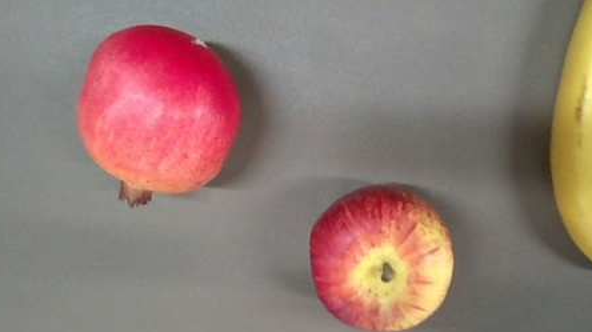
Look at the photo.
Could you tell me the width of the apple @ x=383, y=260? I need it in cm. The apple @ x=383, y=260: about 6.7 cm.
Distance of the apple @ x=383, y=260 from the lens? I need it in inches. Approximately 9.5 in.
